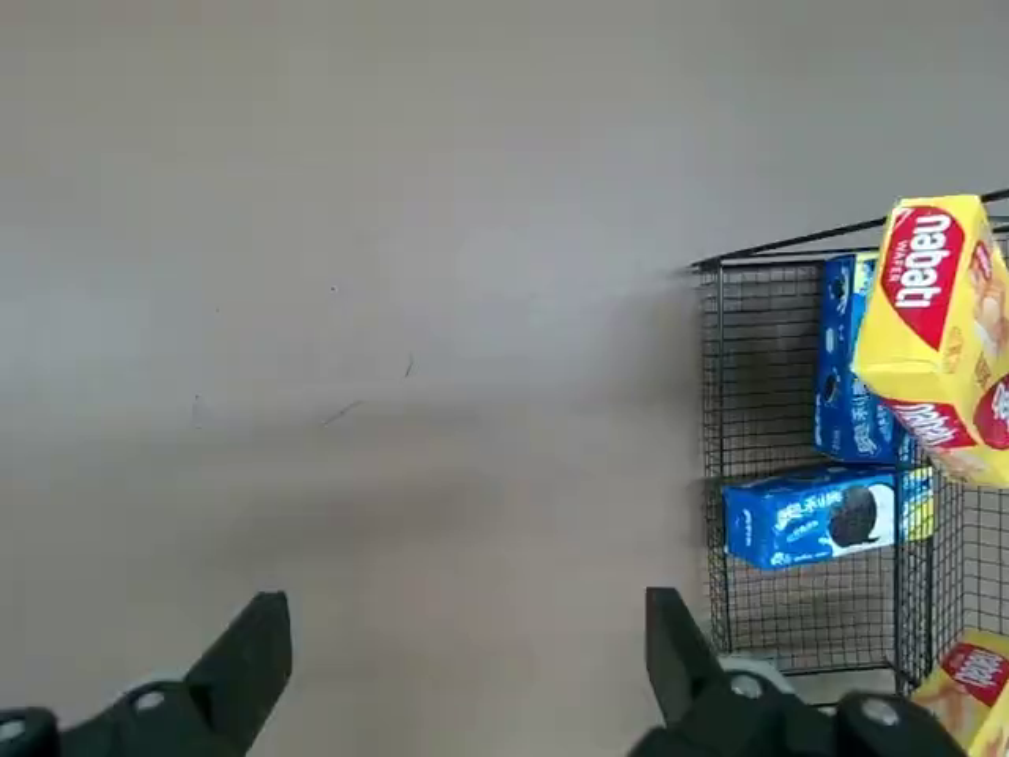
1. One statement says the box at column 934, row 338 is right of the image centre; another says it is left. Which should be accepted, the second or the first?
The first
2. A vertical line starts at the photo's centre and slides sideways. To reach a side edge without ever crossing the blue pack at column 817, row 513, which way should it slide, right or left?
Left
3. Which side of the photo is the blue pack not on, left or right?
Left
